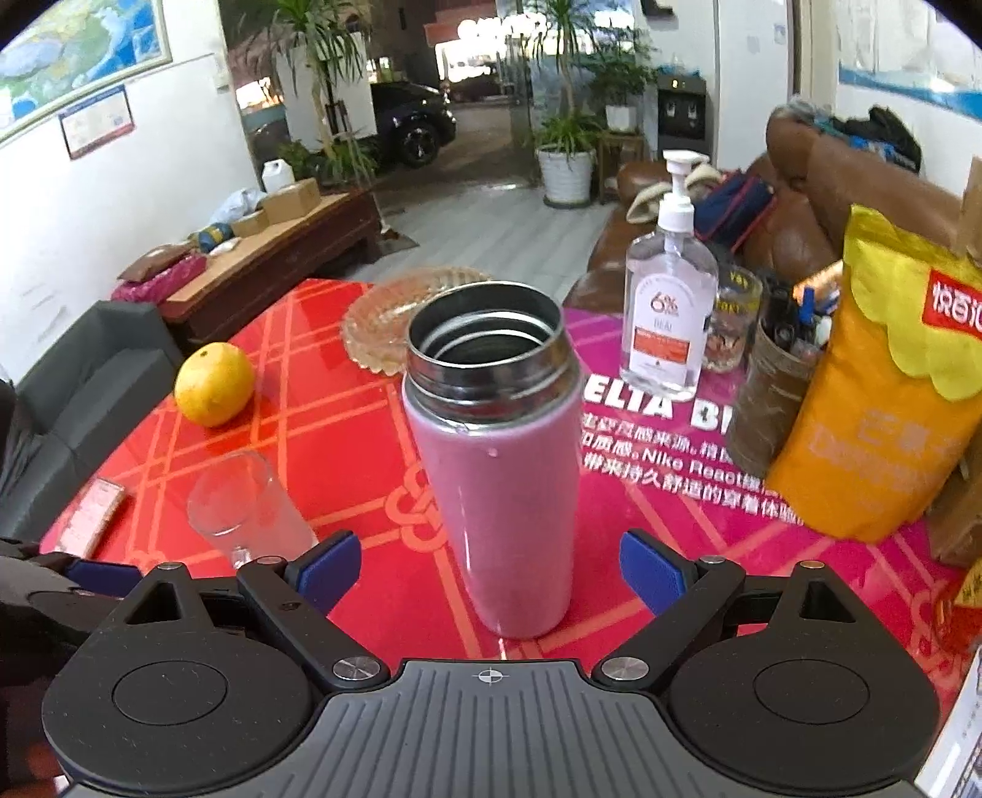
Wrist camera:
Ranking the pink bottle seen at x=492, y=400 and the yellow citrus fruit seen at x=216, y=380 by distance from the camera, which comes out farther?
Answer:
the yellow citrus fruit
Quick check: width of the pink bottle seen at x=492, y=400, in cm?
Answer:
approximately 5.6cm
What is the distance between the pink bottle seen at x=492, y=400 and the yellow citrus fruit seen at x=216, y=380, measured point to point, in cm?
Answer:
approximately 40.4cm
